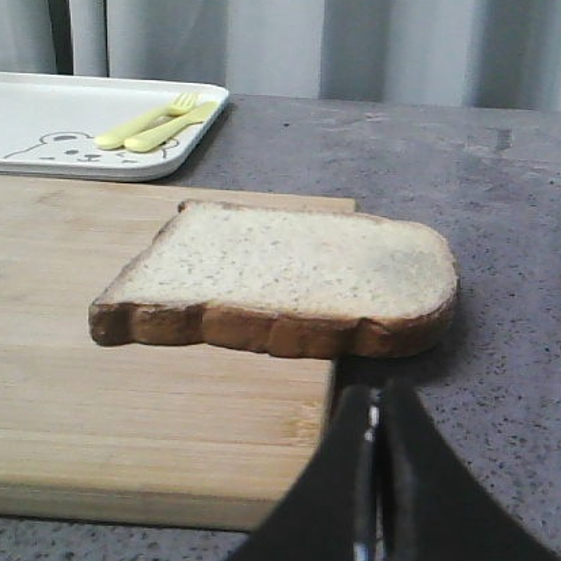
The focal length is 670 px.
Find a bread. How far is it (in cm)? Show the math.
Position in the image: (323, 285)
Edge pixels: (123, 271), (455, 293)
Size in the image = sqrt((455 - 123)^2 + (293 - 271)^2) = 333 px
Actual size ≈ 13.4 cm
Depth = focal length * actual size / size in the image = 670 * 13.4 / 333 = 27.0 cm
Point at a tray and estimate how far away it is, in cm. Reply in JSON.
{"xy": [15, 122], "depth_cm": 55.1}
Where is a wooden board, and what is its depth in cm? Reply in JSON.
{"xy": [64, 425], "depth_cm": 21.2}
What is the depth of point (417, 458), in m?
0.086
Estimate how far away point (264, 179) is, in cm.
47.7
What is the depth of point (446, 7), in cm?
70.3
